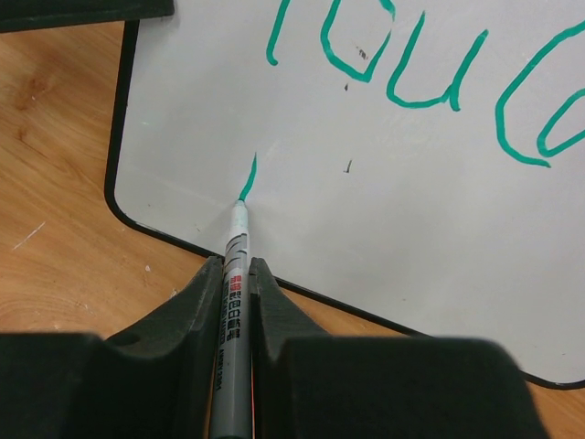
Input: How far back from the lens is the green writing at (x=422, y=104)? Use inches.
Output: 6 inches
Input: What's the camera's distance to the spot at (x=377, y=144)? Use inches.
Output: 7 inches
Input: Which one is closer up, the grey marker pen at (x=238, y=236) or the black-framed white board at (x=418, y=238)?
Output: the grey marker pen
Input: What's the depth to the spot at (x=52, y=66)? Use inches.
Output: 10 inches
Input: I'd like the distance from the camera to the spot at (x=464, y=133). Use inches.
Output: 6 inches
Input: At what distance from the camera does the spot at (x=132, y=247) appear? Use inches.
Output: 9 inches
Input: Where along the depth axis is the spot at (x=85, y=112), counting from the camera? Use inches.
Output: 10 inches
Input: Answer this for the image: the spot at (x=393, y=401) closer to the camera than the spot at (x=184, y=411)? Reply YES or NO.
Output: YES
